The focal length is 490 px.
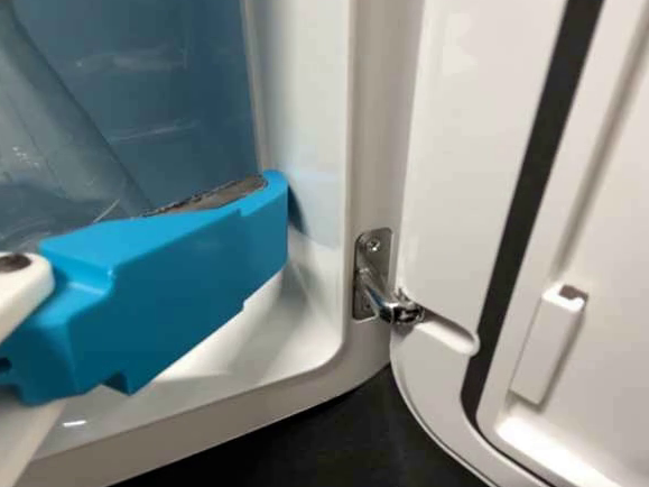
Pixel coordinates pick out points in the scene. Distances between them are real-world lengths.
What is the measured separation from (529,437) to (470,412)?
0.66 inches

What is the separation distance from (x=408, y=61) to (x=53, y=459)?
150mm

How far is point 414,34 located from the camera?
110 mm

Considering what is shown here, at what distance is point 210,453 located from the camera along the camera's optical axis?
0.173 metres

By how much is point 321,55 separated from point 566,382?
10.4cm

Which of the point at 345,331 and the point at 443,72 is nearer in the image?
the point at 443,72

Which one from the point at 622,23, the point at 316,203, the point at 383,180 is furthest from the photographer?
the point at 316,203

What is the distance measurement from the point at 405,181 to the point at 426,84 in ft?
0.086

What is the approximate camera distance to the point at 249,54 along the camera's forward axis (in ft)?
0.616

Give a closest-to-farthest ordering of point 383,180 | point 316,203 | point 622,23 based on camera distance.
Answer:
point 622,23, point 383,180, point 316,203

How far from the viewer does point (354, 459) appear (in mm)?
169

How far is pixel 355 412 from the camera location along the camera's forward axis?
0.183m

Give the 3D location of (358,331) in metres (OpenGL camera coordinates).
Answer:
(0.012, -0.030, -0.168)

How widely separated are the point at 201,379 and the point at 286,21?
11.7cm

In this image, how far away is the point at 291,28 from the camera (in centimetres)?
14.4

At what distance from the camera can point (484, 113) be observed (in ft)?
0.341

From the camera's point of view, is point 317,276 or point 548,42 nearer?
point 548,42

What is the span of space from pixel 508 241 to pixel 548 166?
0.066 feet

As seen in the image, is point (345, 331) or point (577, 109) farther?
point (345, 331)

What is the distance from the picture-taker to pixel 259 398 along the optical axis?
167 millimetres

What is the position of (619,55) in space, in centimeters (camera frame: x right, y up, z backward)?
(5.0, 3.2, -8.5)

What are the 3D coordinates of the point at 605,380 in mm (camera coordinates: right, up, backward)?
(66, -32, -117)

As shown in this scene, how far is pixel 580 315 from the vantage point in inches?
4.49
